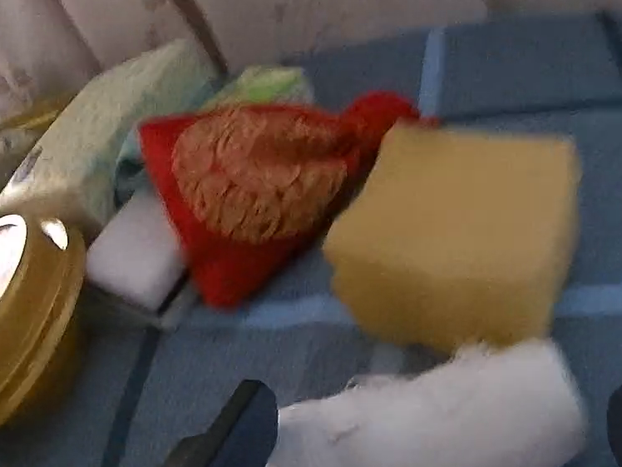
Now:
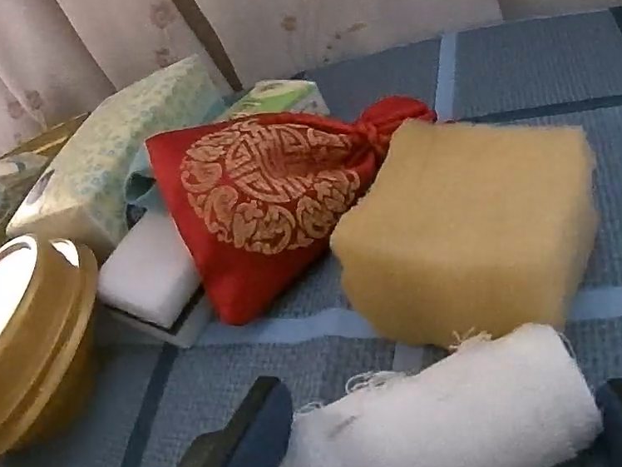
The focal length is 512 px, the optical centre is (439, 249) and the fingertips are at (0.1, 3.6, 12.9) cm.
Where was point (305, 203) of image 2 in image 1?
[292, 193]
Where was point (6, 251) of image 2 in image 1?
out of view
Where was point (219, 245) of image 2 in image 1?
[207, 233]
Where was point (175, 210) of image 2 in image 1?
[165, 196]
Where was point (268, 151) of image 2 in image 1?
[257, 140]
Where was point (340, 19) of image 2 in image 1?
[330, 9]
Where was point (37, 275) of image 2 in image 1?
[25, 258]
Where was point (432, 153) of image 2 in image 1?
[425, 161]
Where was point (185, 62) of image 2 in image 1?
[175, 45]
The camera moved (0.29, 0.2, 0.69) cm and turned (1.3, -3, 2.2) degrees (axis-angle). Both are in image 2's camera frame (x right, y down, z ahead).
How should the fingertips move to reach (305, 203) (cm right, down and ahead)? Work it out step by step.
In image 1: (292, 193)
Lens distortion: too large to triangulate
Depth: about 17.6 cm
Right of the camera = (x - centre x) * depth / focal length = (305 - 439) * 17.6 / 512 = -4.6 cm
Down from the camera = (y - centre y) * depth / focal length = (203 - 249) * 17.6 / 512 = -1.6 cm
Offset = (right, down, depth) - fingertips = (-4.6, -1.6, 17.6) - (0.1, 3.6, 12.9) = (-4.7, -5.2, 4.7) cm
Between the fingers? no
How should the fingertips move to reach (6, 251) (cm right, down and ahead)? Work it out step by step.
In image 1: out of view, so can't triangulate
Depth: about 17.9 cm
Right of the camera: about -20.7 cm
Down from the camera: about 0.1 cm
Offset = (right, down, depth) - fingertips = (-20.7, 0.1, 17.9) - (0.1, 3.6, 12.9) = (-20.8, -3.5, 5.0) cm
Between the fingers? no
